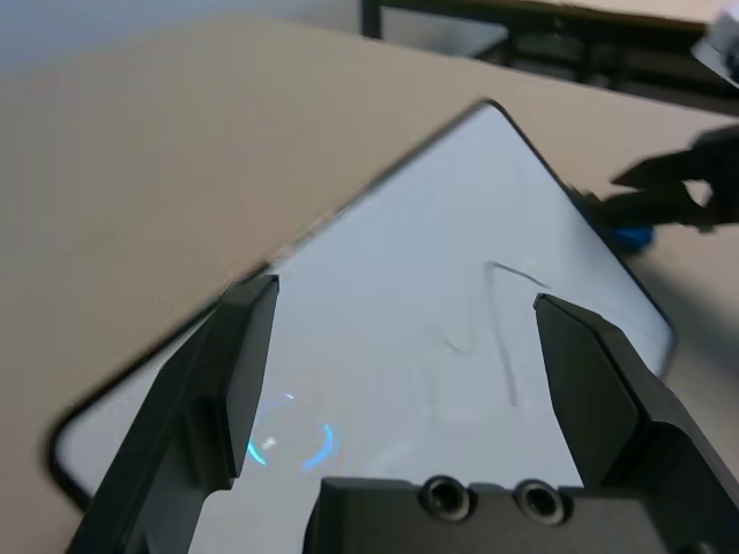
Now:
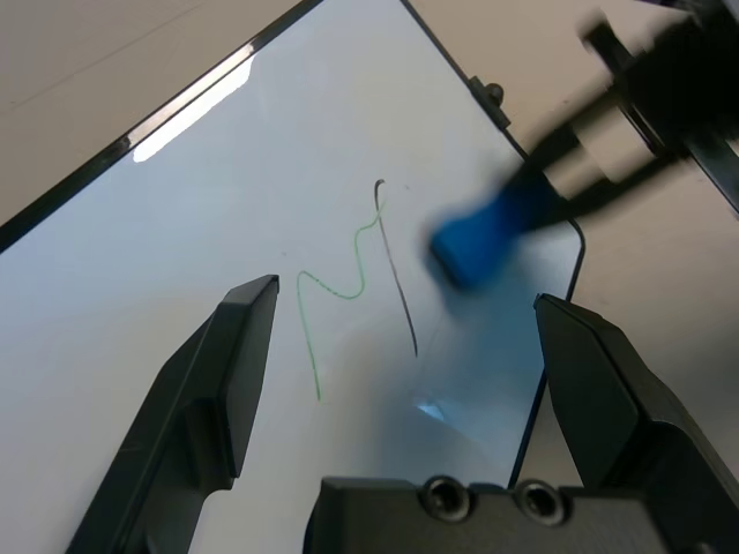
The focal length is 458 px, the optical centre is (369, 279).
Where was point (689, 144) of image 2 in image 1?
out of view
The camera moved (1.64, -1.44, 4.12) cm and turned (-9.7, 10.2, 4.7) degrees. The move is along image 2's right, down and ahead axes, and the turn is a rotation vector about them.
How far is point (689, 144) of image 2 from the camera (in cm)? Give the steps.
Match in image 1: out of view, so can't triangulate
Estimated depth ≈ 16.5 cm
